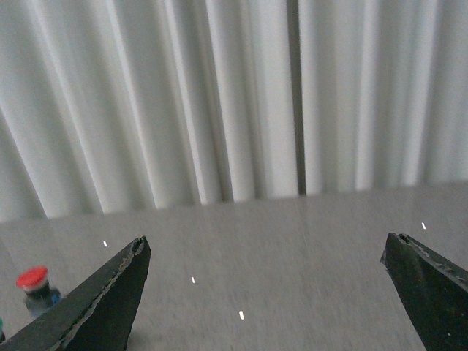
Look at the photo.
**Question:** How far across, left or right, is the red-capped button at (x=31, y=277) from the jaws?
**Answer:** Left: 10.2 inches

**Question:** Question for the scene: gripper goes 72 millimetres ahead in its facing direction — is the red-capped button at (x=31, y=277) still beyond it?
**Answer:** Yep

